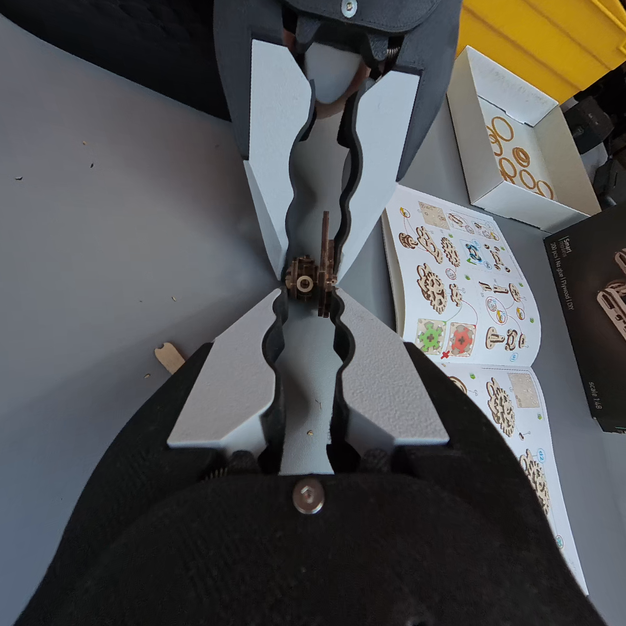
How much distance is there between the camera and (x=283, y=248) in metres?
0.140

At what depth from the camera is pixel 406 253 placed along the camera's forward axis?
0.626 feet

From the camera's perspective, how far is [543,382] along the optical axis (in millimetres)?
227

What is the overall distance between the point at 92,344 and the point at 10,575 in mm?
82

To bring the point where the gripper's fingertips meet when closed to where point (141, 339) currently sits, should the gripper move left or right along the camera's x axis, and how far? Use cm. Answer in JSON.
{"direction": "left", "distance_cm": 8.1}

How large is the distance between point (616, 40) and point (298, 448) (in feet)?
1.683

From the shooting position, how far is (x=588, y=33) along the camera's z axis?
0.277 meters

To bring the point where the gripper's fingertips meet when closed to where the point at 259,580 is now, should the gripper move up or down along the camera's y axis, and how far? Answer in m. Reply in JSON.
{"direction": "down", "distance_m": 0.054}

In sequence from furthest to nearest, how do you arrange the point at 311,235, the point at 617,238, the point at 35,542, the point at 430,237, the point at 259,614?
1. the point at 617,238
2. the point at 430,237
3. the point at 311,235
4. the point at 35,542
5. the point at 259,614

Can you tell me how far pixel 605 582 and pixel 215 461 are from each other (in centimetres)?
31.0

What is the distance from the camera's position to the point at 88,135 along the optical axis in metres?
0.144

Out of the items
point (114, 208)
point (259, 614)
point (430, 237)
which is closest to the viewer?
point (259, 614)

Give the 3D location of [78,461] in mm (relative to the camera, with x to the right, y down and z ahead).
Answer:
(-95, 60, 106)

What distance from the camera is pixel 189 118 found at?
0.171 m

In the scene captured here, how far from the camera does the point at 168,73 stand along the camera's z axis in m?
0.160

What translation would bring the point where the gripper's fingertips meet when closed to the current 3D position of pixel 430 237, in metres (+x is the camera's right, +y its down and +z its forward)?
(0.097, -0.048, 0.059)

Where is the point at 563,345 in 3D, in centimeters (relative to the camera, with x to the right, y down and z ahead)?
(24.3, 3.1, 25.4)

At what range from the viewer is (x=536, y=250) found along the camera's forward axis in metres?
0.285

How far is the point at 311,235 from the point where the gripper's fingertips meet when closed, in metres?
0.049

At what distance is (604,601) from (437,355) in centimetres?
20.7

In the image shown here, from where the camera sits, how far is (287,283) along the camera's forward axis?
5.79 inches

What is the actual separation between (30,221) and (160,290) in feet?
0.208

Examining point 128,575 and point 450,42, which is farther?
point 450,42

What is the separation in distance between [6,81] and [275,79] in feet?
0.488

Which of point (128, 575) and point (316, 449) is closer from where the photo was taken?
point (128, 575)

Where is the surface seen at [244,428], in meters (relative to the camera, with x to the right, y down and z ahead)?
(-0.017, 0.029, 0.066)
